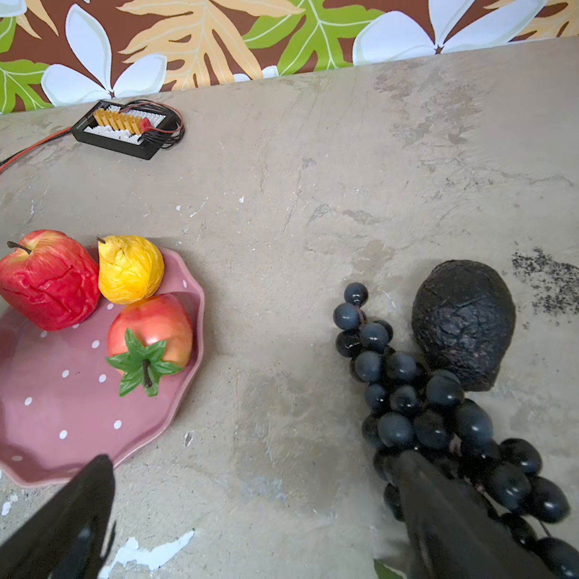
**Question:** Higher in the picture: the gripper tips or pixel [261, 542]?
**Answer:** The gripper tips are higher in the picture.

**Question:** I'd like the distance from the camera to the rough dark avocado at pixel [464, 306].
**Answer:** Roughly 0.198 meters from the viewpoint.

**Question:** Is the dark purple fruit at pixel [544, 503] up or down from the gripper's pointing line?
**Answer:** It's down.

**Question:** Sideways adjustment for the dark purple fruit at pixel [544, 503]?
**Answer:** 0.132 meters to the right, roughly.

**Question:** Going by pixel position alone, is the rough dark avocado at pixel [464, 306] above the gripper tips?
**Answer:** Yes.

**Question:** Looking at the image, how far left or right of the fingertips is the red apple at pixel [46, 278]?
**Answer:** Best guess: 0.157 meters to the left.

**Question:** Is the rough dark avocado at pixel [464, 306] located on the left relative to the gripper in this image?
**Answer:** No.

